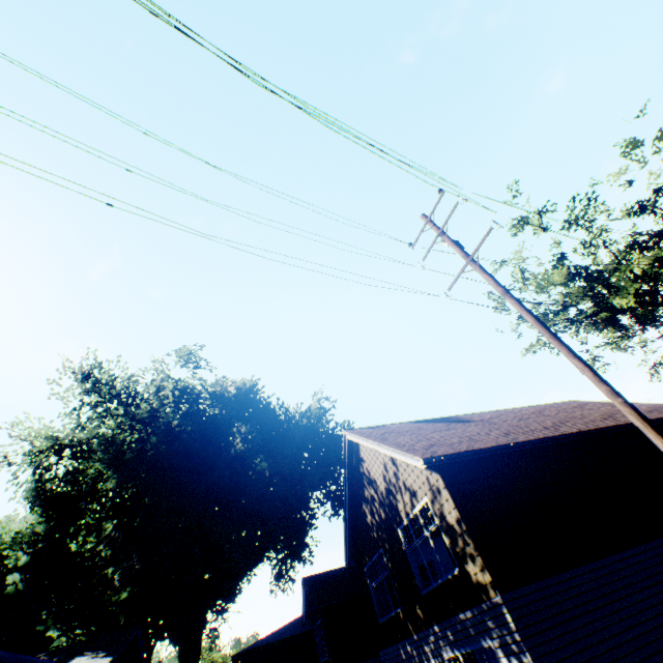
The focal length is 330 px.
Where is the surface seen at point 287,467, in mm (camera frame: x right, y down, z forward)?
(-4179, 12932, 31469)

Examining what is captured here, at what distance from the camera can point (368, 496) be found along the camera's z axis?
1505 cm

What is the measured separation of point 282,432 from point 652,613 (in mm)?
28455

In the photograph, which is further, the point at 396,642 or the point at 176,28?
the point at 396,642

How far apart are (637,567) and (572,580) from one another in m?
2.29

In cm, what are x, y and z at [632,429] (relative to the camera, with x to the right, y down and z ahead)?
(1182, 384, 1302)

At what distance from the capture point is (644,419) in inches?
218

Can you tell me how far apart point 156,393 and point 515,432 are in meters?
27.0

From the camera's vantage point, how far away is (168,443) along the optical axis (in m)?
27.8

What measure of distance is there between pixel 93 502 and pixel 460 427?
2563 centimetres

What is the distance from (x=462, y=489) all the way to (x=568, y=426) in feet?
21.5

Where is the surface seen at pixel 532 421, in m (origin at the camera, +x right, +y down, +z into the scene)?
(9.11, 4.05, 14.99)

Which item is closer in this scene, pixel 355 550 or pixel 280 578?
pixel 355 550

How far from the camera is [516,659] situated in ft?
24.6

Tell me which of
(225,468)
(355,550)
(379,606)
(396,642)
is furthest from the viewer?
(225,468)

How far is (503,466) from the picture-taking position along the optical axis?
10.7 metres

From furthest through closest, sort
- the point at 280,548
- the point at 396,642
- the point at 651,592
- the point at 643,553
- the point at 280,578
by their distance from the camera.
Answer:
the point at 280,548
the point at 280,578
the point at 396,642
the point at 643,553
the point at 651,592

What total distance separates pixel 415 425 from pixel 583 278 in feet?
62.2

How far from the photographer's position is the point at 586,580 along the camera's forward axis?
8562 millimetres

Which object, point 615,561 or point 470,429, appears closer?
point 615,561

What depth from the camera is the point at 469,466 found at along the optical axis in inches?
411

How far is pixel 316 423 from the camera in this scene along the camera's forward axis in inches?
1448

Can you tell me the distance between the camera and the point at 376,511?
14.3 m
